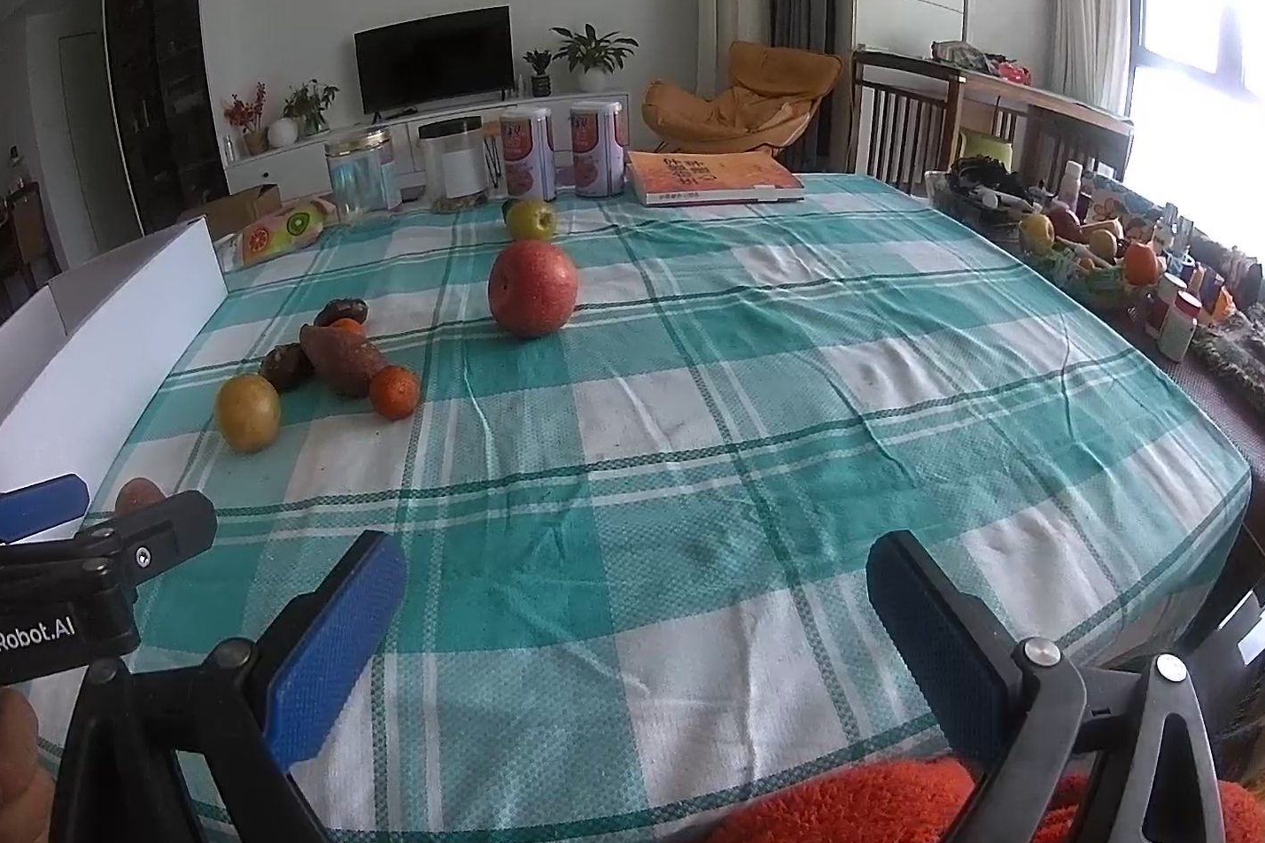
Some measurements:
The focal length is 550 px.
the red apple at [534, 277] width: 6.3 cm.
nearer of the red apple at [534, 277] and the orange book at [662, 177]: The red apple.
